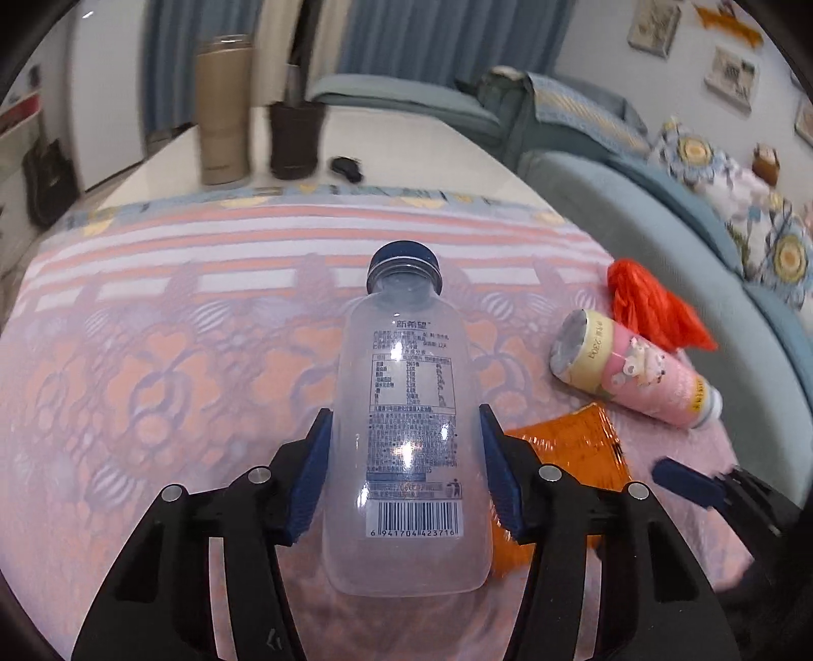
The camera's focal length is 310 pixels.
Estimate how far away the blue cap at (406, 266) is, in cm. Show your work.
True span: about 3.6 cm
Opposite edges: (369, 266), (438, 267)
Span in pixels = sqrt((438 - 369)^2 + (267 - 266)^2) = 69 px
Distance = focal length * true span / span in pixels = 310 * 3.6 / 69 = 16.2 cm
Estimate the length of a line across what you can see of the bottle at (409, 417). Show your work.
True span: about 5.0 cm
Opposite edges: (334, 421), (478, 415)
Span in pixels = sqrt((478 - 334)^2 + (421 - 415)^2) = 144 px
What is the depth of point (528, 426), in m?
0.164
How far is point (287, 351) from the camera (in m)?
0.167
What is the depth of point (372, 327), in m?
0.124
